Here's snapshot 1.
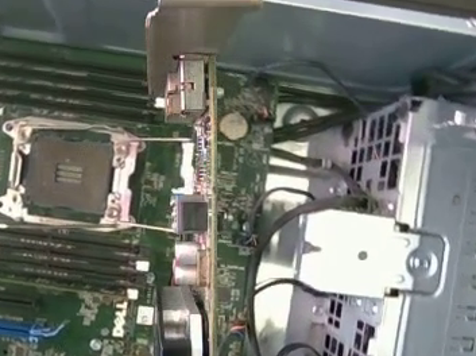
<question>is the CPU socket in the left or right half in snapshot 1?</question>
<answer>Left.</answer>
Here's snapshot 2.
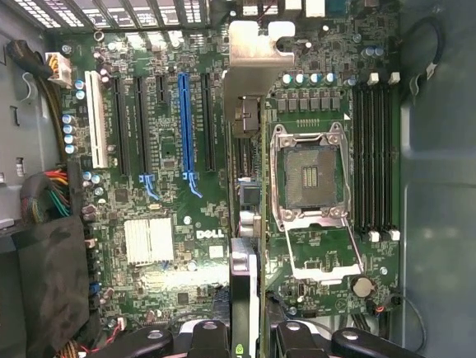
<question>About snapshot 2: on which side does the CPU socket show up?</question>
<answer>Right.</answer>
